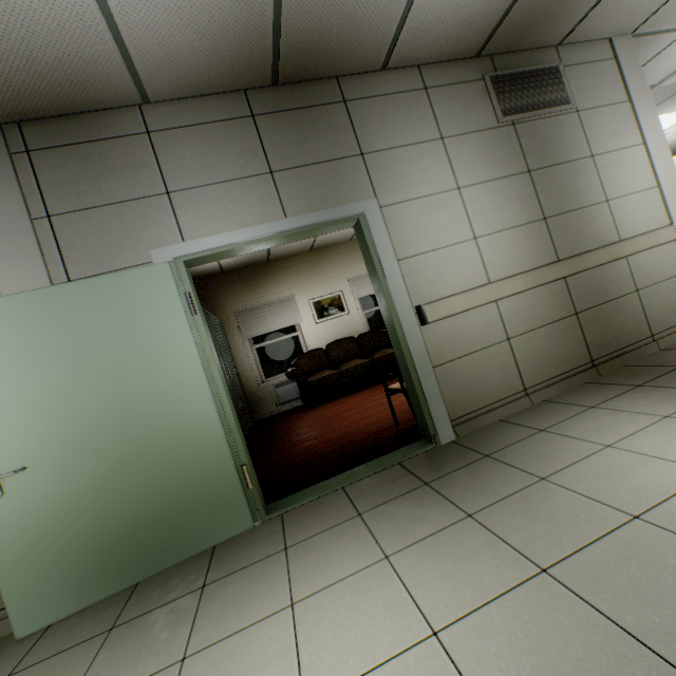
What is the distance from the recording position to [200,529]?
92.0 inches

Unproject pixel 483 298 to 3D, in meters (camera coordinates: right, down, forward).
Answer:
(1.30, -0.36, 3.04)

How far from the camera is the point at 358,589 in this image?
1.56m

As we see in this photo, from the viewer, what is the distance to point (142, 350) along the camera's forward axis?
7.70 feet

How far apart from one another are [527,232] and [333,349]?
4721 millimetres

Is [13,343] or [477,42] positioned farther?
[477,42]

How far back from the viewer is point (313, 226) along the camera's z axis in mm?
2807

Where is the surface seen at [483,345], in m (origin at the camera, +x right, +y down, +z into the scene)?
(1.31, 0.07, 3.06)

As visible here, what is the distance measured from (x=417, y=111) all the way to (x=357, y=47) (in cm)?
75

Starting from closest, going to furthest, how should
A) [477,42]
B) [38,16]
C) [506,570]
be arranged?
[506,570] < [38,16] < [477,42]

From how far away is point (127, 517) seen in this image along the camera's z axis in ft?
7.28

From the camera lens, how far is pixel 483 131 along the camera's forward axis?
323 centimetres

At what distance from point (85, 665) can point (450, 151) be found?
4303mm

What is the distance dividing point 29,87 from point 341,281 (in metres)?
6.21

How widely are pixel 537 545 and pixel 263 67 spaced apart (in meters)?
3.50

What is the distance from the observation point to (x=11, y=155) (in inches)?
93.4

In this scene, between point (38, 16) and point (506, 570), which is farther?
point (38, 16)

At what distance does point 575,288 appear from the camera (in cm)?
332

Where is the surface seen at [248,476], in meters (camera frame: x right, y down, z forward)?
(-0.67, 1.04, 2.52)

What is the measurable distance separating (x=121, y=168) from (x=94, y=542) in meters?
2.60

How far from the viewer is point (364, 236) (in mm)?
2896

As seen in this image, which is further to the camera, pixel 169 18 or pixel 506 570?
pixel 169 18

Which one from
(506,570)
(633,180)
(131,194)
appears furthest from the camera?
(633,180)
